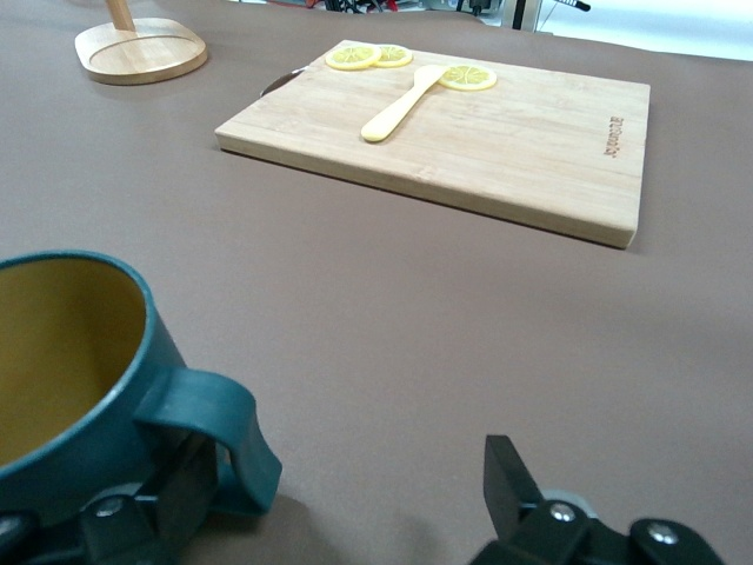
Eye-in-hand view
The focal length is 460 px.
To aim directly at the handle @ x=205, y=403, the end effector must shift, in its own camera frame, up.
The handle @ x=205, y=403 lies to the gripper's left.
